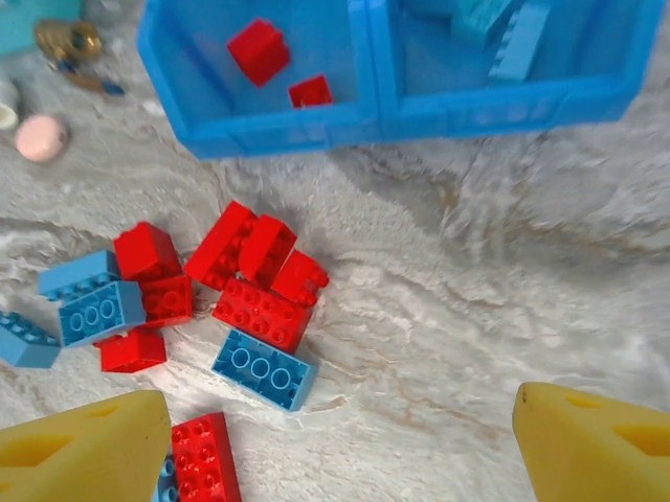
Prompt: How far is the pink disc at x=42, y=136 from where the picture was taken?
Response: I'd estimate 39.5 cm.

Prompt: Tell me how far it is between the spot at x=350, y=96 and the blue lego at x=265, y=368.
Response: The distance is about 22.8 cm.

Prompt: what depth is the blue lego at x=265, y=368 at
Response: I'd say 27.8 cm.

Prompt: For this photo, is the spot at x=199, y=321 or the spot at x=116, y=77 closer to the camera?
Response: It looks like the spot at x=199, y=321 is nearer.

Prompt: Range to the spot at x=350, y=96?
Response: I'd say 34.3 cm.

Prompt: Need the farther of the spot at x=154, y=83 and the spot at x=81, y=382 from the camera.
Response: My answer is the spot at x=81, y=382.

